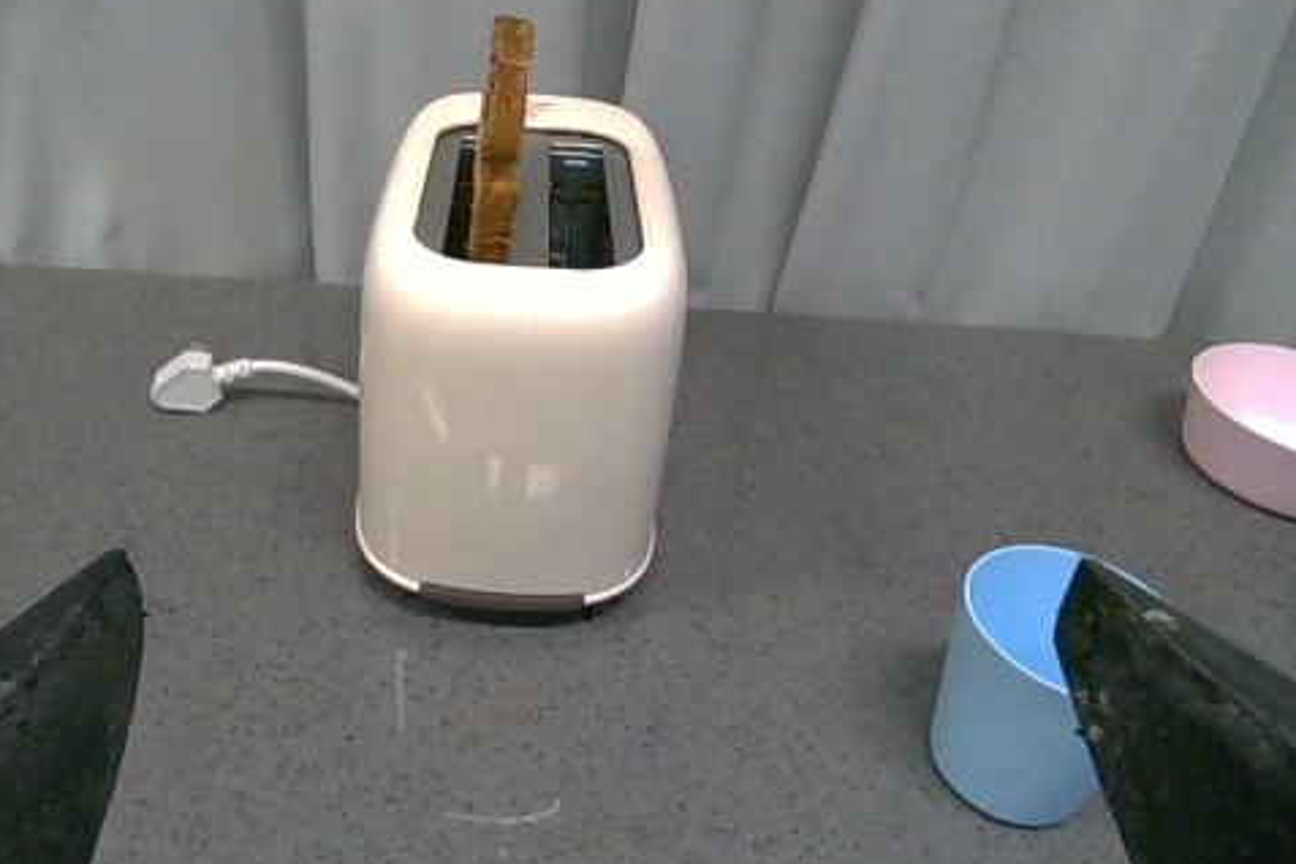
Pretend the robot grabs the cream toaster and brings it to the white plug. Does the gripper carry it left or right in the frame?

Left

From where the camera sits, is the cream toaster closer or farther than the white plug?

Closer

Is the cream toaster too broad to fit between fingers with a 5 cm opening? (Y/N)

Y

